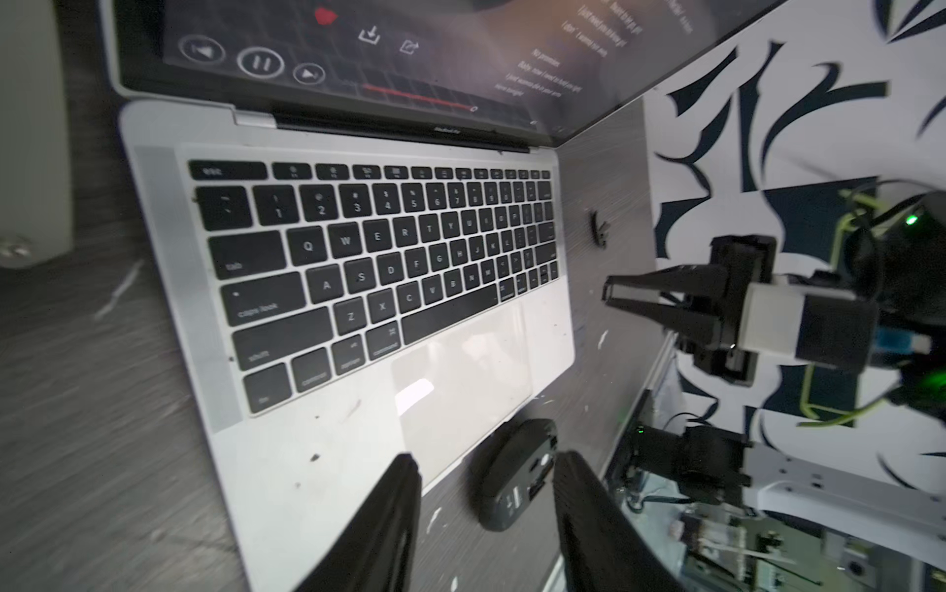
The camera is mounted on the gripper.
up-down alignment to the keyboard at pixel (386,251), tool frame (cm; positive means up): 1.8
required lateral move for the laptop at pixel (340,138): left
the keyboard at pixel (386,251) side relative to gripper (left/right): left
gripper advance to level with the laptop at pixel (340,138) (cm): 12.0
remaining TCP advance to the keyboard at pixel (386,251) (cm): 11.7
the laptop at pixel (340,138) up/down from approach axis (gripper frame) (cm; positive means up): 7.4
